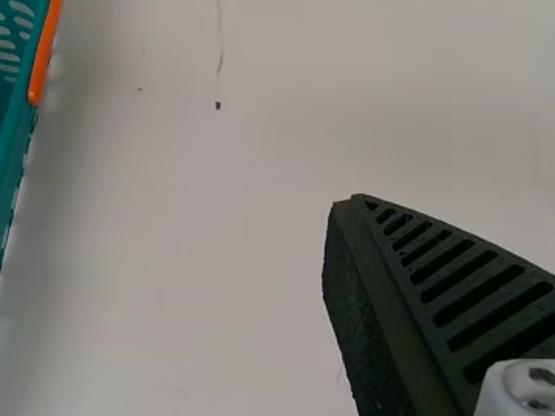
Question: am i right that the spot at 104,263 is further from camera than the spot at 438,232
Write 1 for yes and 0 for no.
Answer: 1

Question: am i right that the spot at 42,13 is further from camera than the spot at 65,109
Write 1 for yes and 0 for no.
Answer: 0

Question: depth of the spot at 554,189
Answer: ~43.7 centimetres

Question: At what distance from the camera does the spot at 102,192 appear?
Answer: ~38.7 centimetres

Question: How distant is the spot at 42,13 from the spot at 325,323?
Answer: ~25.5 centimetres

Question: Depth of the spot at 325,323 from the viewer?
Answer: ~38.5 centimetres

